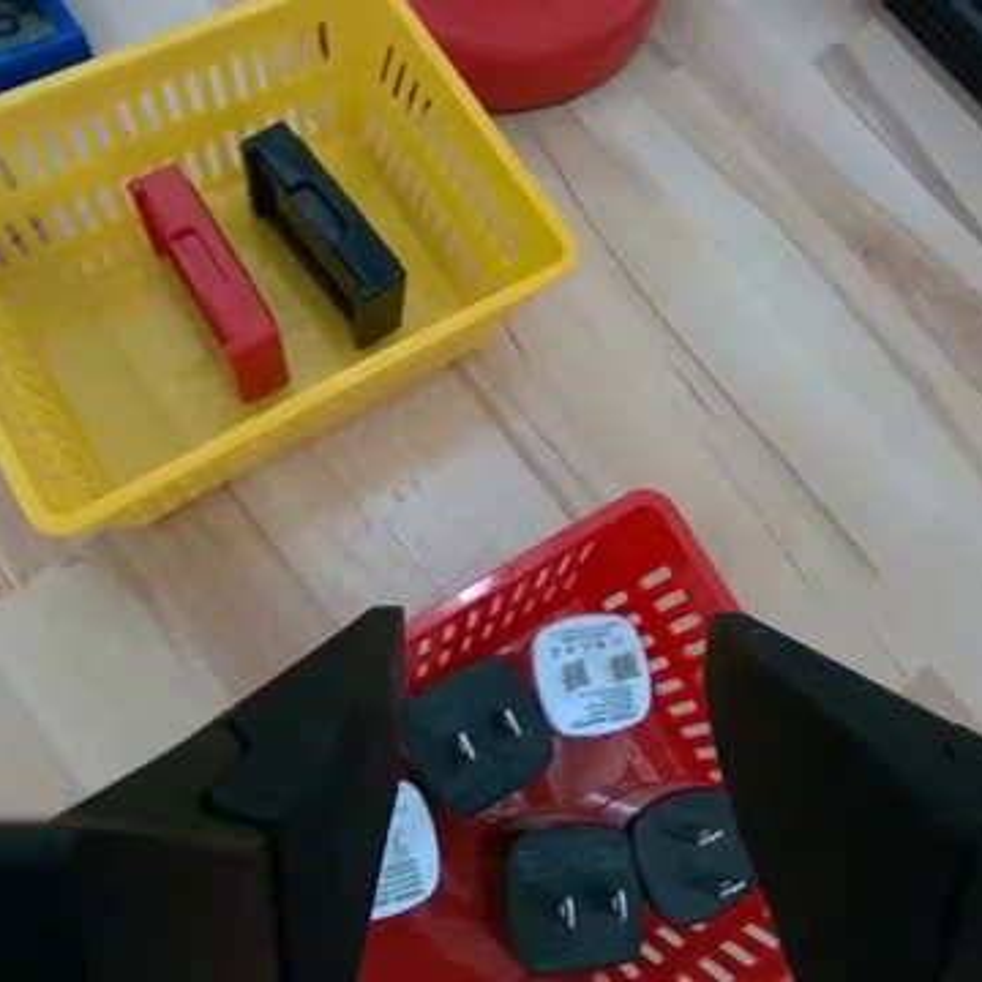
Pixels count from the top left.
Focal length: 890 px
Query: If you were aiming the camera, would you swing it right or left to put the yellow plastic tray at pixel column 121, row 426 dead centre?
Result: Left.
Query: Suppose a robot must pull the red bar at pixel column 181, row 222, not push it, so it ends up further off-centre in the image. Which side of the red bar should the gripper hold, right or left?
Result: Left.
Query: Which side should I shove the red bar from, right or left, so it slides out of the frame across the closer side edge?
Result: Right.
